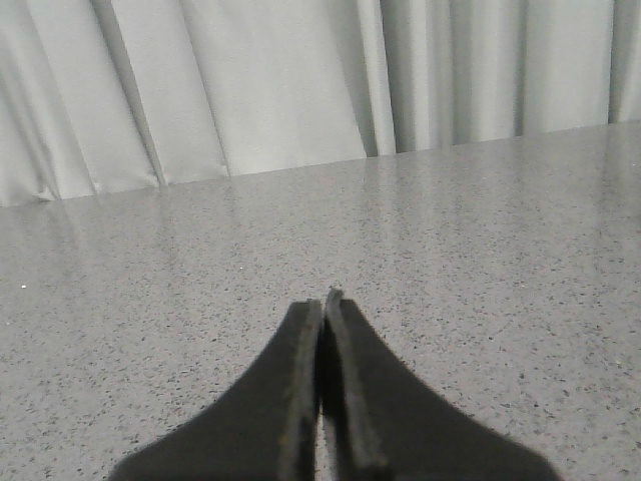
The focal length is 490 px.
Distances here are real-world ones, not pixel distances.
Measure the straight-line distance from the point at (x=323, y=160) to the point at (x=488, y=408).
In the real scene, the point at (x=323, y=160) and the point at (x=488, y=408) are separated by 19.6 in, point to point.

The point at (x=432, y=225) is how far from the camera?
The point at (x=432, y=225) lies at roughly 16.9 in from the camera.

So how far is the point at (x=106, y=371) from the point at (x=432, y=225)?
distance from the point at (x=106, y=371) to the point at (x=432, y=225) is roughly 10.9 in

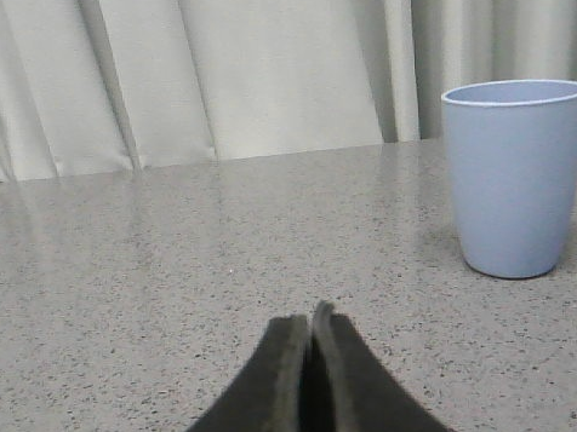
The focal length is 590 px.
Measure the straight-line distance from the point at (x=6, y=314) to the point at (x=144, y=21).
In the real scene, the point at (x=6, y=314) and the point at (x=144, y=21) are separated by 14.2 in, point to point.

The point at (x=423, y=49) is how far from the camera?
The point at (x=423, y=49) lies at roughly 26.7 in from the camera.

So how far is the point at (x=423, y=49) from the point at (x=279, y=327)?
distance from the point at (x=423, y=49) to the point at (x=279, y=327) is roughly 24.7 in

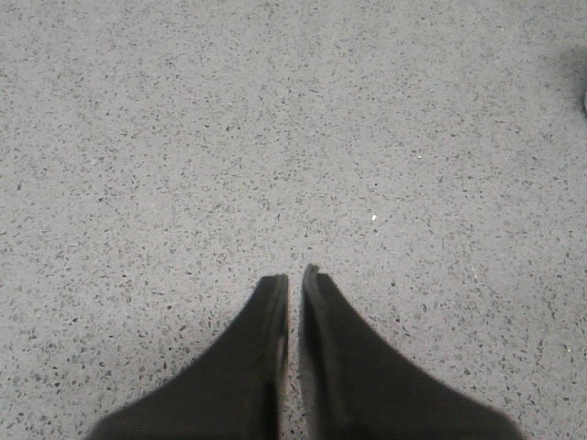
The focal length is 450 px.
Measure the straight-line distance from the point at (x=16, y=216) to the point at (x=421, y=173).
In the real scene, the point at (x=16, y=216) and the point at (x=421, y=173) are separated by 9.4 in, point to point.

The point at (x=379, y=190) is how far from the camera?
The point at (x=379, y=190) lies at roughly 10.9 in from the camera.

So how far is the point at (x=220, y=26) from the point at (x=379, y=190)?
distance from the point at (x=220, y=26) to the point at (x=379, y=190) is roughly 7.1 in

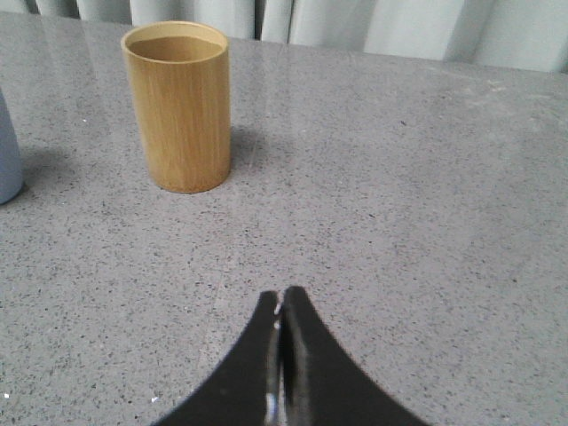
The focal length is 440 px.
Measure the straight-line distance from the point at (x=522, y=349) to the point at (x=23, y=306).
In the real scene, the point at (x=522, y=349) and the point at (x=23, y=306) are separated by 13.9 in, point to point.

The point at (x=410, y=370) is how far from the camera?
The point at (x=410, y=370) lies at roughly 11.6 in from the camera.

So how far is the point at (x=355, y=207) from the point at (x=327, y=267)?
distance from the point at (x=355, y=207) to the point at (x=327, y=267) is roughly 3.2 in

